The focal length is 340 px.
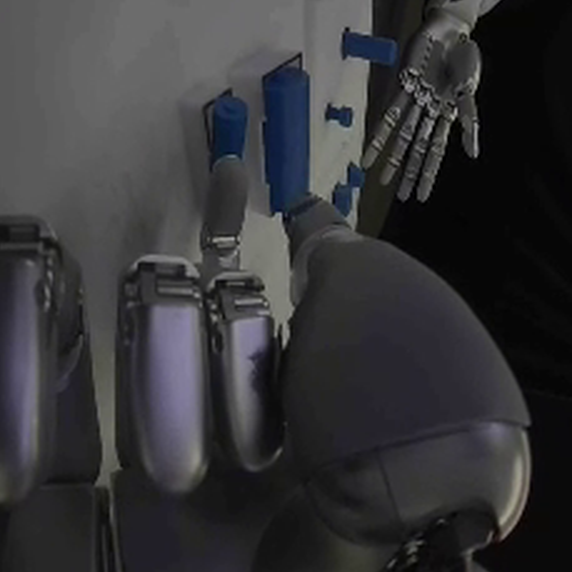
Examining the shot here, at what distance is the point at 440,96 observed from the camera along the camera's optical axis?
32.8 centimetres

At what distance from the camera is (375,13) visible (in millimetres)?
315

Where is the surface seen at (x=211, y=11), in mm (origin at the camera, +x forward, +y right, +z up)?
(128, -34, 99)

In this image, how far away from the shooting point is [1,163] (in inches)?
3.01

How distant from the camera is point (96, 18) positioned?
0.09 m

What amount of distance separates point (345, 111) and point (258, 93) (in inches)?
3.61

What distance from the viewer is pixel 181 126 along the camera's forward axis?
0.449 feet

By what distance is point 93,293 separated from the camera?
0.402ft

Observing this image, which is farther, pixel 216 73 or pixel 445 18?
pixel 445 18

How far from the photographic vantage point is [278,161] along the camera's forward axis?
0.17m

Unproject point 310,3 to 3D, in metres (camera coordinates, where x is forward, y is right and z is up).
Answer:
(0.194, 0.018, 0.153)

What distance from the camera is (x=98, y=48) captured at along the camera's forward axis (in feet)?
0.30

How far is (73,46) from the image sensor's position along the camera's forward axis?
0.276 ft

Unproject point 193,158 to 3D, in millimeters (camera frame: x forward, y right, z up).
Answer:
(150, -44, 48)

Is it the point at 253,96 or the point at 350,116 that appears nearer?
the point at 253,96

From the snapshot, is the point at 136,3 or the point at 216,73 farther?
the point at 216,73

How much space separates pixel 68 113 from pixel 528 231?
1.03 metres

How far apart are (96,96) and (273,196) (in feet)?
0.35

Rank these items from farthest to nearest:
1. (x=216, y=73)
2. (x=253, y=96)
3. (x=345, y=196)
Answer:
(x=345, y=196) → (x=253, y=96) → (x=216, y=73)

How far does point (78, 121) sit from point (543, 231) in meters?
1.07

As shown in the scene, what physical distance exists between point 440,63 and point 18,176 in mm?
402

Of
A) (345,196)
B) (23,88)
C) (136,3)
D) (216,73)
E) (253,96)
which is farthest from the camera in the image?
(345,196)

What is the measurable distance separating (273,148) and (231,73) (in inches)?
1.53
